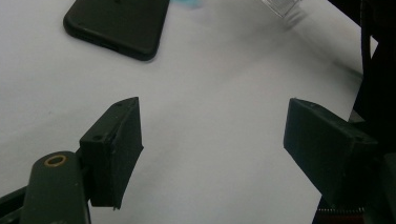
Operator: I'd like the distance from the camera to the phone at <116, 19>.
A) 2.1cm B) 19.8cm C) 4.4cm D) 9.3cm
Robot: B
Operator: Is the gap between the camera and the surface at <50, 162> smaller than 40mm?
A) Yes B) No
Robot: B
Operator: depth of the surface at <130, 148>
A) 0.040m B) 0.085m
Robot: B
